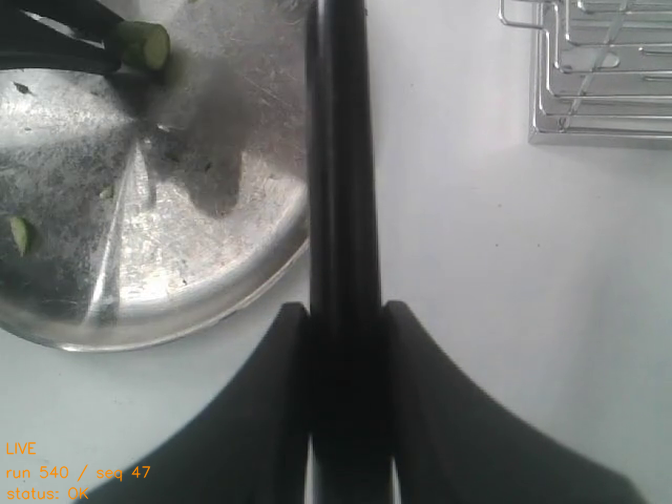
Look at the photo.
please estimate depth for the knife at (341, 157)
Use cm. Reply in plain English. As far as I can tell, the knife at (341, 157) is 11.3 centimeters from the camera.
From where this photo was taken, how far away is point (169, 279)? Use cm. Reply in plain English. Point (169, 279) appears at a camera distance of 28.6 centimeters.
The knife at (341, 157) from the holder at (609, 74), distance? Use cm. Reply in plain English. The actual distance between the knife at (341, 157) and the holder at (609, 74) is close to 26.1 centimeters.
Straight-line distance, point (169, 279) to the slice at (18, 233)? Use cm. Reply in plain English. The Euclidean distance from point (169, 279) to the slice at (18, 233) measures 9.6 centimeters.
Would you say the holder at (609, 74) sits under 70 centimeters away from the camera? yes
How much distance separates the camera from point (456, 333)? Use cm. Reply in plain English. Point (456, 333) appears at a camera distance of 27.1 centimeters.
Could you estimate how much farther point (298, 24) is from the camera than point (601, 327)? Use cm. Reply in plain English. How much farther point (298, 24) is than point (601, 327) from the camera: 5.5 centimeters.
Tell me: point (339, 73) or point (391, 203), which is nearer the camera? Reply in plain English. In this photo, of point (339, 73) and point (391, 203), the one closer to the camera is point (339, 73).
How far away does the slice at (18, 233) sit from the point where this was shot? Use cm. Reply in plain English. In camera coordinates, the slice at (18, 233) has a depth of 30.1 centimeters.
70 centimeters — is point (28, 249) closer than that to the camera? yes
